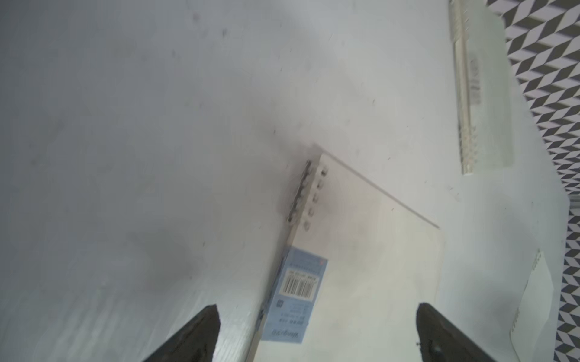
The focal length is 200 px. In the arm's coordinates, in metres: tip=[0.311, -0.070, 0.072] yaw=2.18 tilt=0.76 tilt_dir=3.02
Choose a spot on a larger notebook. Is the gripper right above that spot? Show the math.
Larger notebook: at (361, 265)
Where the gripper would land: (261, 273)
Gap right in the image: about 0.087 m
Gap up in the image: about -0.006 m (measured parallel to the ground, though from here the point appears above the landing spot)
Image right, in the arm's axes = (cos(yaw), sin(yaw)) = (cos(2.18), sin(2.18)) = (-0.572, 0.820)
Image up, in the arm's axes = (-sin(yaw), cos(yaw)) = (-0.820, -0.572)
Move = gap right * image right + gap up * image up = 0.087 * (-0.572, 0.820) + (-0.006) * (-0.820, -0.572) = (-0.045, 0.075) m
New position = tip + move = (0.311, -0.070) + (-0.045, 0.075) = (0.266, 0.005) m
Distance to move = sqrt((-0.045)^2 + 0.075^2) = 0.087 m
Lined up (within 0.02 m)? 0.087 >= 0.02, so no
